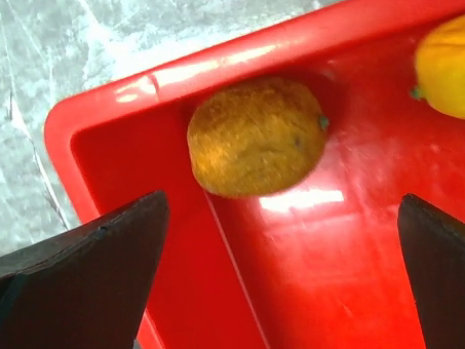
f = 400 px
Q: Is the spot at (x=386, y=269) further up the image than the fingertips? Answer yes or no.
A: No.
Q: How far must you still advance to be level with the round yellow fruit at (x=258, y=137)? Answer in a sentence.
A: The forward distance from the fingertips along the gripper's pointing direction to the round yellow fruit at (x=258, y=137) is 3.6 centimeters.
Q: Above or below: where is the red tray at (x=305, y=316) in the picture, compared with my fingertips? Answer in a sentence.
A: The red tray at (x=305, y=316) appears below the fingertips in the picture.
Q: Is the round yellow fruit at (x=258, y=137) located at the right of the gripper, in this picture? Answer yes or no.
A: no
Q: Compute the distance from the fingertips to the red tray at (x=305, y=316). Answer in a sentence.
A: From the end effector fingertips to the red tray it is 13.4 centimeters.
